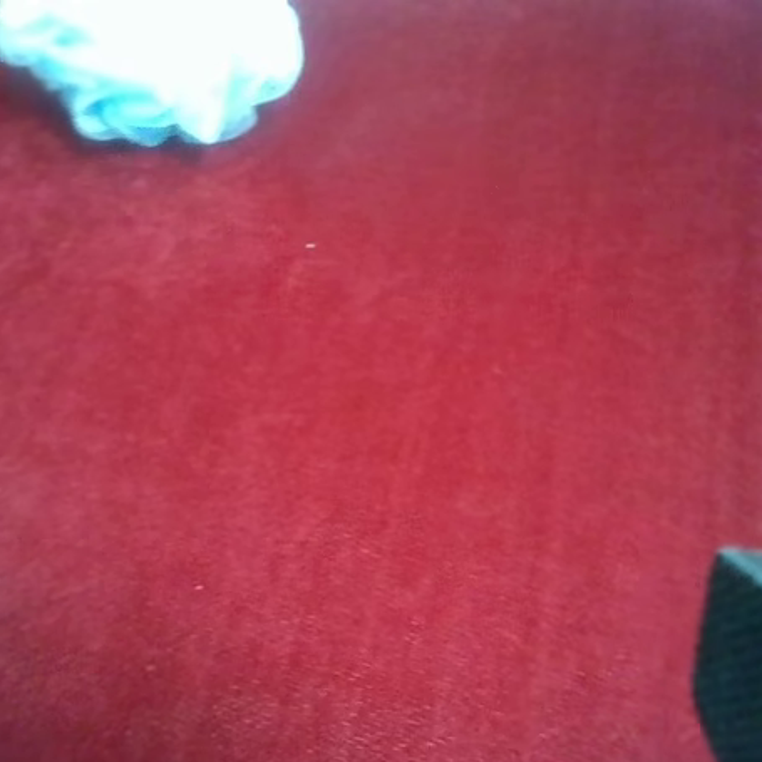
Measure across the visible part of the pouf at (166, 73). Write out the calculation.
Actual size ≈ 12.5 cm
Endpoints: (32, 73), (300, 73)
Size in the image = 300 - 32 = 268 px
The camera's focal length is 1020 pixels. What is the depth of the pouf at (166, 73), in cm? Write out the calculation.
Depth = focal length × actual size / size in the image = 1020 × 12.5 / 268 = 47.6 cm
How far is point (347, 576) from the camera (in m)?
0.389
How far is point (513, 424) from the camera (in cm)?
42.3
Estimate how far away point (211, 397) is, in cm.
43.4
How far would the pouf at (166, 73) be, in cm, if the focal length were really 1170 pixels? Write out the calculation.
Depth = focal length × actual size / size in the image = 1170 × 12.5 / 268 = 54.6 cm
